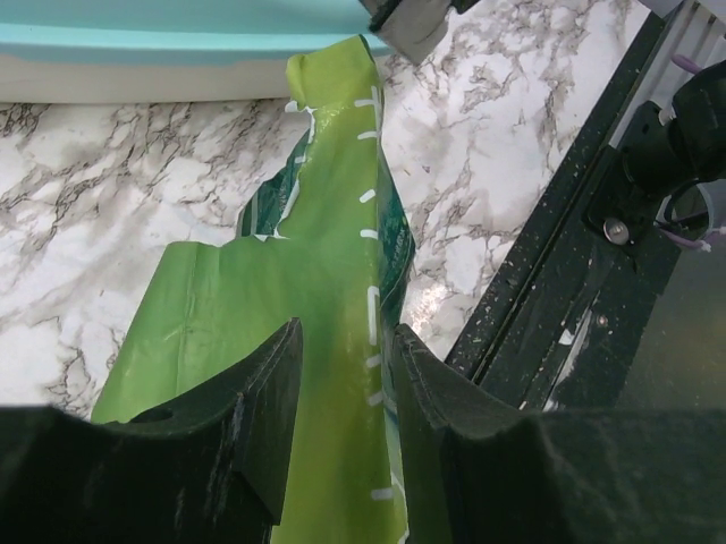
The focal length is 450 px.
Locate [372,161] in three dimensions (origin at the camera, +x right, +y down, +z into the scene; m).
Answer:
(0.003, -0.047, 0.181)

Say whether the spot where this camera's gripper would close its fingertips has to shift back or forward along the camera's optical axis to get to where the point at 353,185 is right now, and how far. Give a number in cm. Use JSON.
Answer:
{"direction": "forward", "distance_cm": 2.9}

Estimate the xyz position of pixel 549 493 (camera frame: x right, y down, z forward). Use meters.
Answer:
(0.013, 0.016, 0.032)

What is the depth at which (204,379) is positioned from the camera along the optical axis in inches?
6.73

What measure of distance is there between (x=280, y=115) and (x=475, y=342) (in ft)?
0.866

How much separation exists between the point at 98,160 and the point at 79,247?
0.071 metres

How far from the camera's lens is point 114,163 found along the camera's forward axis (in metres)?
0.339

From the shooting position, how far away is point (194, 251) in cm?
18.7

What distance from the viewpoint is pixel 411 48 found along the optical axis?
165mm

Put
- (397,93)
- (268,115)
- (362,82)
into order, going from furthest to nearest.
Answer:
(397,93)
(268,115)
(362,82)

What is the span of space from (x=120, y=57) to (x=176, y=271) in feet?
0.576

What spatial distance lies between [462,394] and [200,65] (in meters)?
0.291

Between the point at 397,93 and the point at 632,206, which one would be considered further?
the point at 632,206

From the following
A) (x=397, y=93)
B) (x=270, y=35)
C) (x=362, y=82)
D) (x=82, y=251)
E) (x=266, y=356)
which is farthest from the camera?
(x=397, y=93)

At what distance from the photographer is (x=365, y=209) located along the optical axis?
17.3cm

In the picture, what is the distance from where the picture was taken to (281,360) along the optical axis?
11.0 centimetres

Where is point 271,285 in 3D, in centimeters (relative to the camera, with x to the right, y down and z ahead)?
(-3.7, 0.3, 17.3)

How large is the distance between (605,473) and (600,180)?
1.669 ft

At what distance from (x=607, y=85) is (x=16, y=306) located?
24.06 inches

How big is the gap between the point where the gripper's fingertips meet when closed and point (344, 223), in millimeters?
45

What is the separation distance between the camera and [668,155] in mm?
422

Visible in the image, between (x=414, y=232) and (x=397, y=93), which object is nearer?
(x=414, y=232)

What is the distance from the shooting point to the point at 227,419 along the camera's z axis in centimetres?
7.1

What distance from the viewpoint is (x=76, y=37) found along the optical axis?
259mm

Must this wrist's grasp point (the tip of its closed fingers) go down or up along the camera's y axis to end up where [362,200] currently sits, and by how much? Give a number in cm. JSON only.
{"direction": "up", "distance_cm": 4.9}

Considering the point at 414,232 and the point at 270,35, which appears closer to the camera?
the point at 270,35

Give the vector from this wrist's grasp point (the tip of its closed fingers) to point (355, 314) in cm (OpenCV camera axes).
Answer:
(0.3, -0.6, 0.9)
